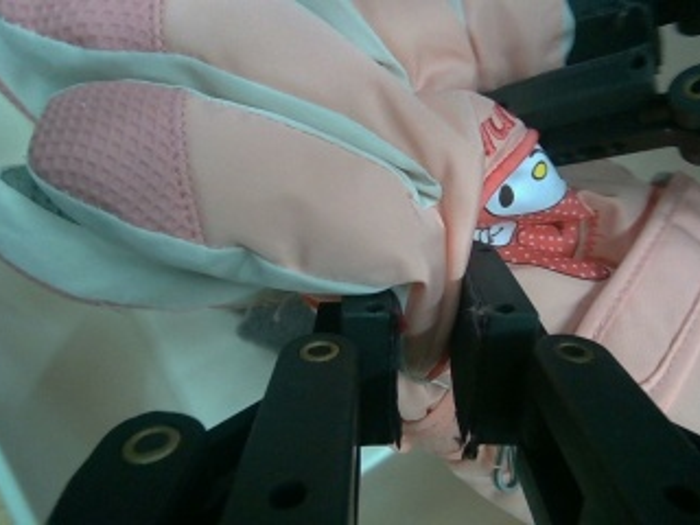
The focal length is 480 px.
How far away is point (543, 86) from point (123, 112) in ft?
0.245

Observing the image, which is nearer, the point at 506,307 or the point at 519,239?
the point at 506,307

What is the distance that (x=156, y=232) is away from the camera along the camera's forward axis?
6.8cm

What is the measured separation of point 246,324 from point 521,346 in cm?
15.7

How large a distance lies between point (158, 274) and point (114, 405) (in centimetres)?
14.5

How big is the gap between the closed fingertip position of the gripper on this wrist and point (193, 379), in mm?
127

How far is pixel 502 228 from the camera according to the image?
106 millimetres

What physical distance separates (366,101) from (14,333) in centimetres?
18.8

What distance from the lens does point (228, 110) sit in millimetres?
69

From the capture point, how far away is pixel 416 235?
0.077 m

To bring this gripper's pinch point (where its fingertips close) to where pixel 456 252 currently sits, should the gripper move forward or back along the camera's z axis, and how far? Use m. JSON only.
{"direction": "back", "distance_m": 0.031}

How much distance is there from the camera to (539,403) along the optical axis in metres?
0.063

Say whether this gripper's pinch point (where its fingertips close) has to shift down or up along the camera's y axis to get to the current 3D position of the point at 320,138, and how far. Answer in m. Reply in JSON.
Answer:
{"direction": "up", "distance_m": 0.027}

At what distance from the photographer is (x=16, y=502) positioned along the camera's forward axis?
0.182 metres

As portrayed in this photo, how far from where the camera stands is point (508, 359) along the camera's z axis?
0.072 metres

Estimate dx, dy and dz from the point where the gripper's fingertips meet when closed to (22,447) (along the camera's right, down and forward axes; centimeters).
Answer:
(-14.0, 6.3, 7.4)

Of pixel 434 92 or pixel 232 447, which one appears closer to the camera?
pixel 232 447

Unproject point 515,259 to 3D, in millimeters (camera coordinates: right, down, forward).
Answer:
(36, -1, 102)

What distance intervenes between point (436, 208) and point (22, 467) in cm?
19.4

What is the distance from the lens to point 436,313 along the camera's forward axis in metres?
0.085

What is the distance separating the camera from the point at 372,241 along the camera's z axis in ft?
0.245

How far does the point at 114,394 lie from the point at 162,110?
16.4cm

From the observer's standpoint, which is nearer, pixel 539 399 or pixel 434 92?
pixel 539 399

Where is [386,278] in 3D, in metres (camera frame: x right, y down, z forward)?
(0.006, 0.003, 0.078)

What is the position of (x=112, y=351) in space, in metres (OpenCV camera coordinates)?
(-0.097, 0.036, 0.199)
